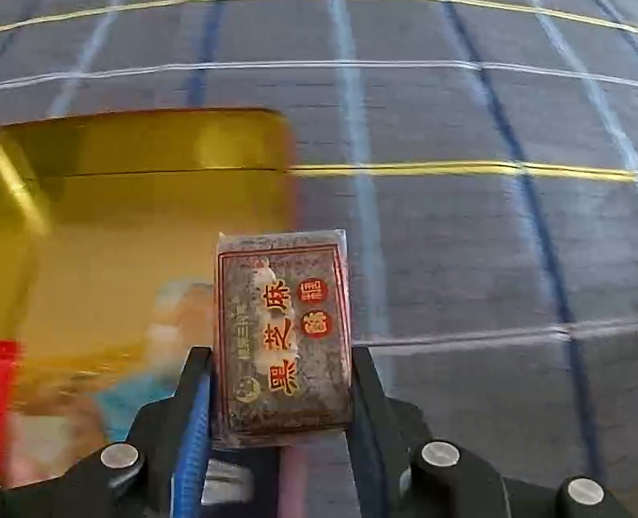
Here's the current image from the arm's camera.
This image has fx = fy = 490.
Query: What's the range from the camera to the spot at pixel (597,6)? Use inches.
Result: Roughly 17.2 in
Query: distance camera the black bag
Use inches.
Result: I can't see the black bag here.
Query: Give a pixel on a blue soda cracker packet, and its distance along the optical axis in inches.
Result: There isn't a blue soda cracker packet in this view.
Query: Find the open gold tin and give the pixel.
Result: (91,269)
